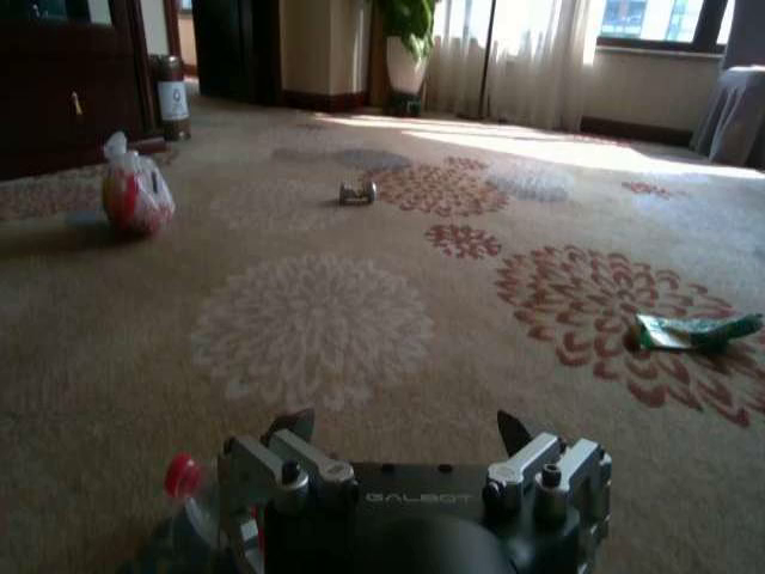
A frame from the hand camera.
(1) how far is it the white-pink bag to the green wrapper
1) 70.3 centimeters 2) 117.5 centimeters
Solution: 2)
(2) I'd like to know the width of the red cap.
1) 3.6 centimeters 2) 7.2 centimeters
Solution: 1)
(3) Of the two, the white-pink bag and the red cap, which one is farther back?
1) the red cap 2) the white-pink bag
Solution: 2)
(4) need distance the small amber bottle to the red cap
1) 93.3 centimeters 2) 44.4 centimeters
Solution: 1)
